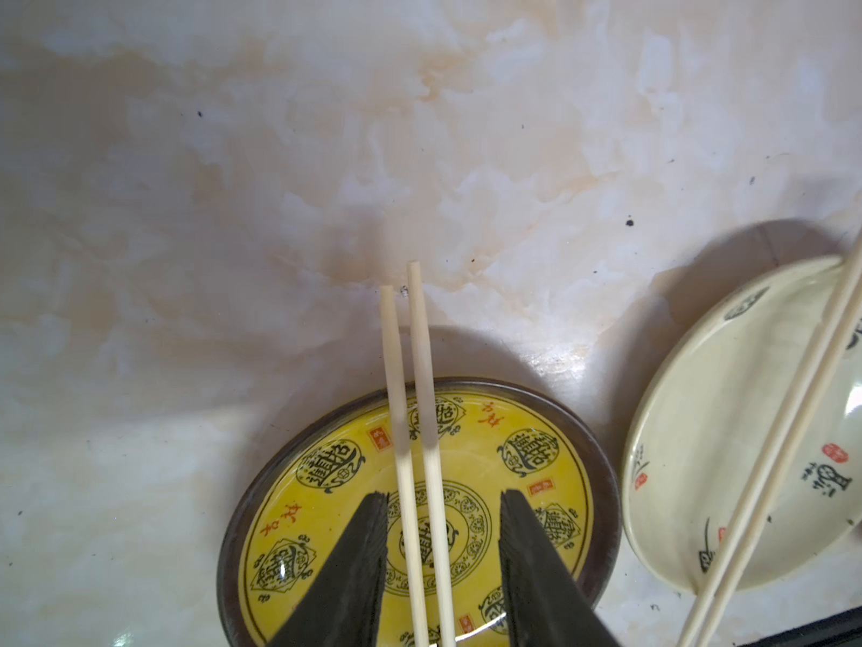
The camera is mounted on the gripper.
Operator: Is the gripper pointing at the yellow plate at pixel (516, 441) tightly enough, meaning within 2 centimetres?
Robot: no
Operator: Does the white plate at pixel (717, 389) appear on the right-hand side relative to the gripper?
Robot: yes
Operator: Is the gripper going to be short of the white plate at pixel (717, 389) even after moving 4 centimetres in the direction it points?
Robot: yes
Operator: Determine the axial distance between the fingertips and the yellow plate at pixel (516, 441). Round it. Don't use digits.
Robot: four centimetres
